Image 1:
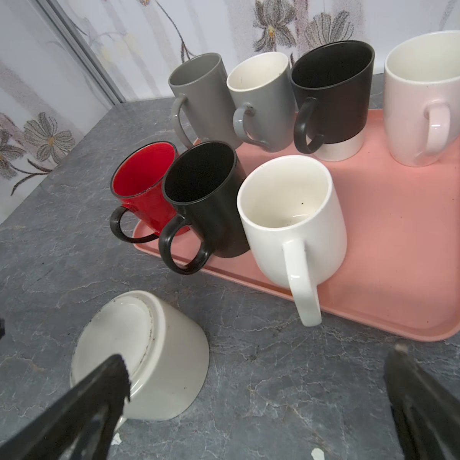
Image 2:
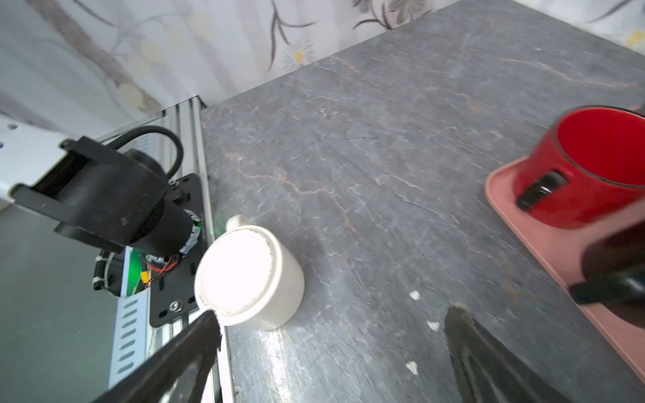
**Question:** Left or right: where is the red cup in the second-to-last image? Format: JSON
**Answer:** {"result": "left"}

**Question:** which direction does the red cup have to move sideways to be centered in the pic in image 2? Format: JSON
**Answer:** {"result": "left"}

